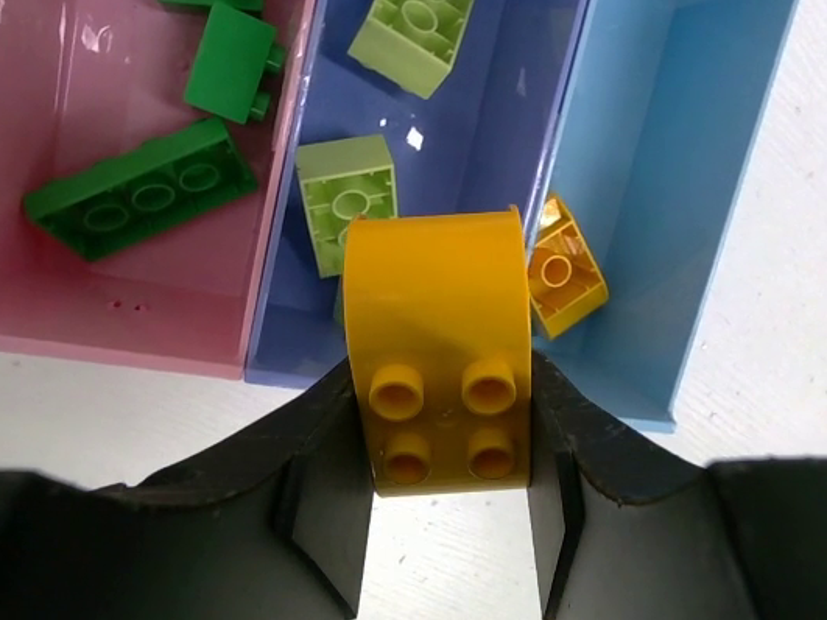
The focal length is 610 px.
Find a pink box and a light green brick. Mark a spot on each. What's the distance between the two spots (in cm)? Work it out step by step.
Pink box: pixel (80, 56), depth ≈ 19.8 cm
Light green brick: pixel (346, 176), depth ≈ 20.3 cm
Difference in the image plane ≈ 9.5 cm
Depth difference = 20.3 − 19.8 = 0.5 cm
Total distance = √(difference in the image plane² + depth difference²) = √(9.5² + 0.5²) = 9.5 cm
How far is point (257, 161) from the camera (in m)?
0.22
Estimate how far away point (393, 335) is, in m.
0.11
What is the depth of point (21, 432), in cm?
22.1
